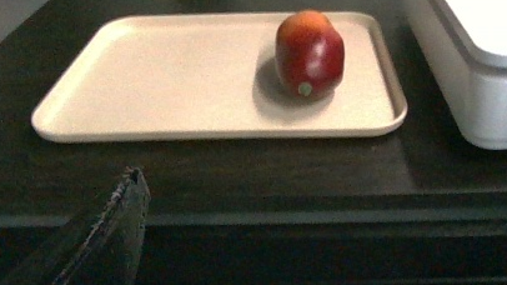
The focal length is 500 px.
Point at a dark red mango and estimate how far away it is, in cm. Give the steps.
Pixel: (309, 53)
Edges: (276, 54), (344, 54)
Size in pixels = 344 - 276 = 68 px
Physical size ≈ 5.7 cm
Distance from the camera = focal length * physical size / size in pixels = 500 * 5.7 / 68 = 41.9 cm
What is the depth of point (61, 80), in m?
0.449
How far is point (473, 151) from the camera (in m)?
0.370
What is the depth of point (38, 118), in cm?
40.1
